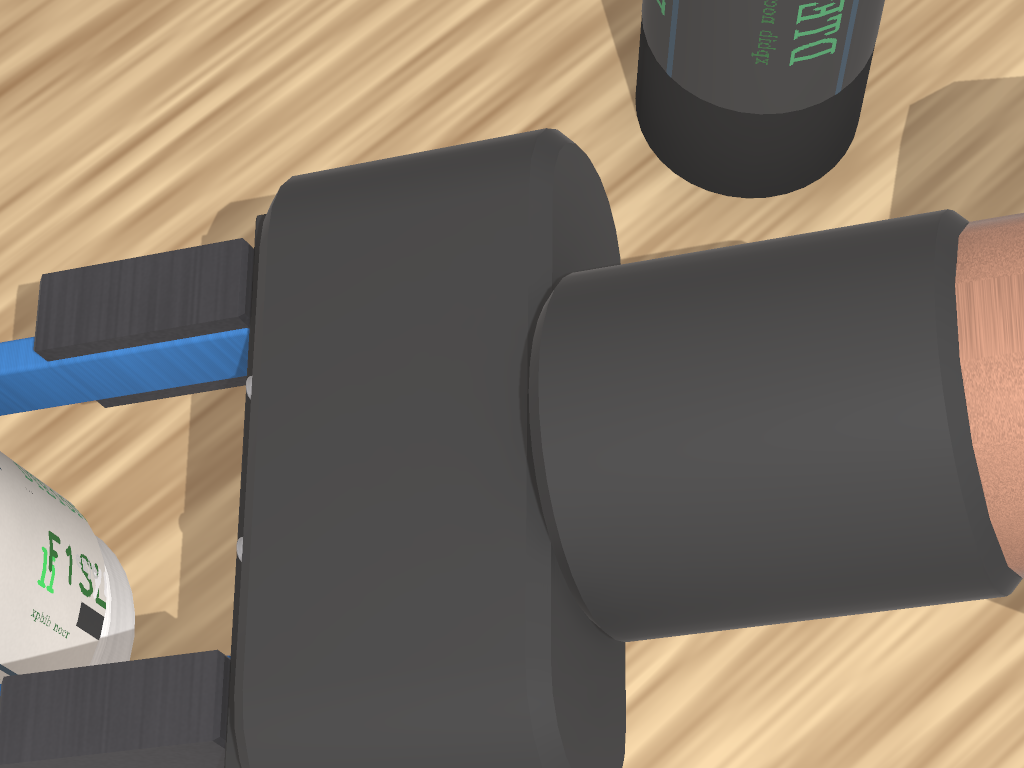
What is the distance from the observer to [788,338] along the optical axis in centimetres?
46.4

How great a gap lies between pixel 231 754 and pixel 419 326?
0.288ft

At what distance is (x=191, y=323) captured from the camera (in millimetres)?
539

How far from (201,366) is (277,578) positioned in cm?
7.4

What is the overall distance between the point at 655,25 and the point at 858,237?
197 millimetres

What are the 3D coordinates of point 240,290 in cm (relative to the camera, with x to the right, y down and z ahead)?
(-5.5, -1.9, 53.8)

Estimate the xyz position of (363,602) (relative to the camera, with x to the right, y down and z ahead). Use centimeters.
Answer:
(-2.7, 4.0, 48.7)

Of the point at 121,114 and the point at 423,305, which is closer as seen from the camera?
the point at 423,305

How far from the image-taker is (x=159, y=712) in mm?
504

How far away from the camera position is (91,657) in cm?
57.9

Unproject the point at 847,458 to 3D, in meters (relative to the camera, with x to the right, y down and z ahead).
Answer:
(0.058, 0.013, 0.458)

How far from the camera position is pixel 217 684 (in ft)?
1.649

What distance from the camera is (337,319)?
1.689ft

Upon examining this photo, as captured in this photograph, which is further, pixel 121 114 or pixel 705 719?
pixel 121 114

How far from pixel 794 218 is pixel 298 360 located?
21.9cm

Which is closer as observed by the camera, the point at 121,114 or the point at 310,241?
the point at 310,241

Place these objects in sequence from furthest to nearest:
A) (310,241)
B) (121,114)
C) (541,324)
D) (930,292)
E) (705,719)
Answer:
(121,114), (705,719), (310,241), (541,324), (930,292)

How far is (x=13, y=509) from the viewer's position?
554 mm

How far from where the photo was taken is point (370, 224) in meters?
0.521

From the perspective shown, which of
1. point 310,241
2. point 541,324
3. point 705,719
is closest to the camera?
point 541,324

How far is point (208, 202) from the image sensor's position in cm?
69.9

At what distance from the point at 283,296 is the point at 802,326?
4.39 inches

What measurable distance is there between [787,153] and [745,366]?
0.226m
